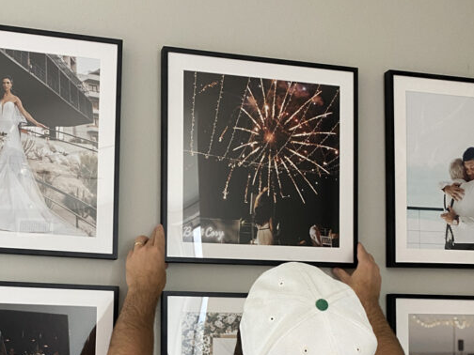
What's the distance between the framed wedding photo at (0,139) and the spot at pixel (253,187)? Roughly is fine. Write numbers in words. forty-seven centimetres
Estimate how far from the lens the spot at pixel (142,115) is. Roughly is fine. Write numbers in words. one hundred seventy-six centimetres
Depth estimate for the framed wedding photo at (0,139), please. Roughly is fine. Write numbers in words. one hundred sixty-eight centimetres
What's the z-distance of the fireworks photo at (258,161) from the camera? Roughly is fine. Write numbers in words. one hundred seventy-nine centimetres
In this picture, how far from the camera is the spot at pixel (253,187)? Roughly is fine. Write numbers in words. one hundred seventy-nine centimetres
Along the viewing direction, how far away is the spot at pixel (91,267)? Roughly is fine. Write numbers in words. one hundred seventy-two centimetres
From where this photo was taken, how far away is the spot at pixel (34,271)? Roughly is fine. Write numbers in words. one hundred seventy centimetres
